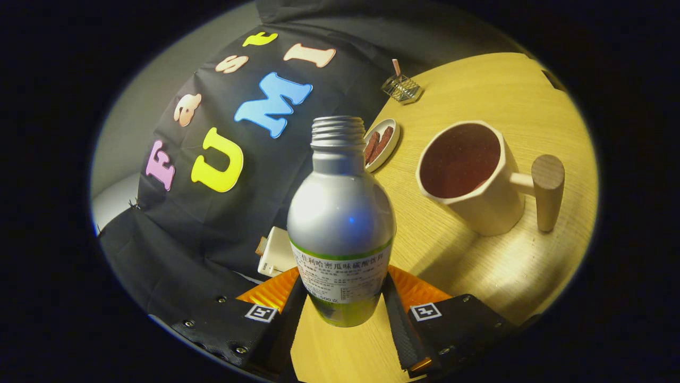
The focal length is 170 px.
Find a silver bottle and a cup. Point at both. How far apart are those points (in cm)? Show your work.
Silver bottle: at (341, 214), depth ≈ 7.7 cm
Cup: at (449, 184), depth ≈ 14.6 cm
Gap in the image plane ≈ 10.4 cm
Depth gap = 14.6 - 7.7 = 6.9 cm
Straight-line distance = √(gap in the image plane² + depth gap²) = √(10.4² + 6.9²) = 12.5 cm
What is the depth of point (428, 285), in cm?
9.7
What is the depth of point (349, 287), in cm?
9.0
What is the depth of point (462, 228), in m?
0.169
